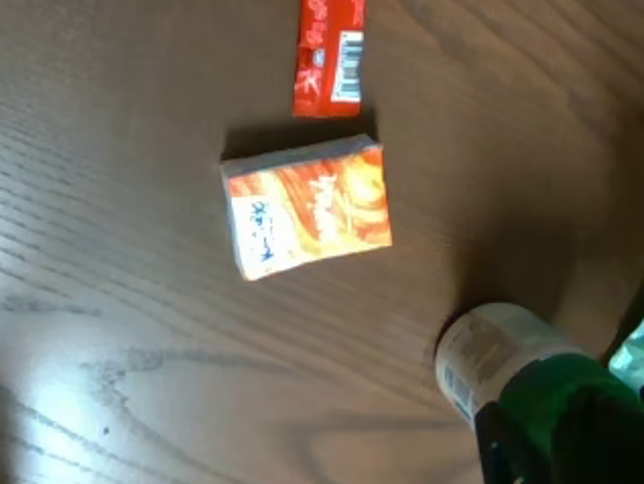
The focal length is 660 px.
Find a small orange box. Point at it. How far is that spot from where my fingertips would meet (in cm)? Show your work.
Where the fingertips would meet: at (223, 423), depth: about 9.5 cm
Small orange box: at (309, 192), depth: about 29.6 cm
Forward = object depth - fingertip depth = 29.6 - 9.5 = 20.1 cm
Right of the fingertips: about 3.6 cm
Down from the fingertips: about -3.3 cm
Distance = sqrt(forward^2 + right^2 + down^2) = sqrt(20.1^2 + 3.6^2 + (-3.3)^2) = 20.7 cm
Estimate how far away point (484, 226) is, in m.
0.353
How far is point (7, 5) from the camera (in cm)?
28.3
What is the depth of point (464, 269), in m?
0.358
